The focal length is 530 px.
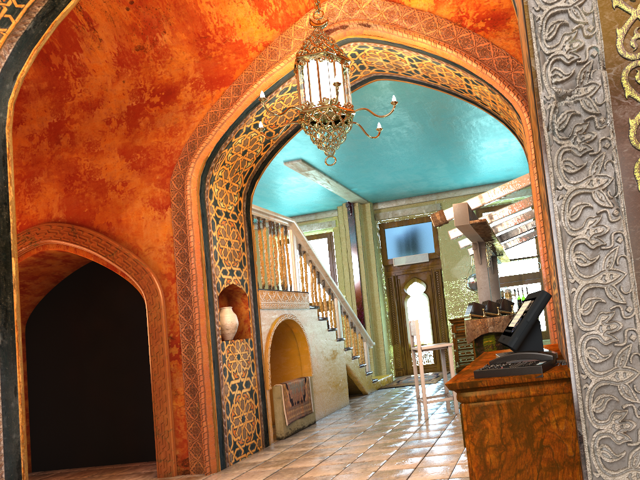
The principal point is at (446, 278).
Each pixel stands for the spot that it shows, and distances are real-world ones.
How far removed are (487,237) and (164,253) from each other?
13.1 ft

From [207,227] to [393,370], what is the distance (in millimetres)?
8167

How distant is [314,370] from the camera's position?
8.20 meters

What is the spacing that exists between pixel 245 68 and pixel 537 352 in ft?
16.8

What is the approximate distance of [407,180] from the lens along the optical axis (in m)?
11.8

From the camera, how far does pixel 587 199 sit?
1.85 m

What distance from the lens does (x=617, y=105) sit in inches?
76.5

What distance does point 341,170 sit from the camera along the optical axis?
1044cm

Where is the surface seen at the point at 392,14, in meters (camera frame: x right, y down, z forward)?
(-0.61, -2.68, 5.42)

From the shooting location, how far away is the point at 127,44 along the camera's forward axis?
19.1 ft

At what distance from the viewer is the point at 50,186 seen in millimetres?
6097

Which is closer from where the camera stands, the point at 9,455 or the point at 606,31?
the point at 606,31

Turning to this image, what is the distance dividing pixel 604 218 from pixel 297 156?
838cm

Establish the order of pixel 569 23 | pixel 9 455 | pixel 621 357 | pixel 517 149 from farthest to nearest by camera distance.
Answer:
pixel 517 149, pixel 9 455, pixel 569 23, pixel 621 357

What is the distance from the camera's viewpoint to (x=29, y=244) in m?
6.06

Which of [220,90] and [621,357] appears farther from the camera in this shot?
[220,90]

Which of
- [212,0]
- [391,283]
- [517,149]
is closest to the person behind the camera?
[212,0]

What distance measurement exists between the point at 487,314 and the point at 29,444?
611cm

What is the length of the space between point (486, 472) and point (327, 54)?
3.74m

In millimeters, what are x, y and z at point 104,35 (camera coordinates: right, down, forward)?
(-3786, -2638, 5783)

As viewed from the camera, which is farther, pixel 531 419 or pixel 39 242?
pixel 39 242

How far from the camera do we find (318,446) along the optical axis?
619 centimetres

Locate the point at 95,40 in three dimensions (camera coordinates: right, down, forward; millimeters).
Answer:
(-3897, -2599, 5818)
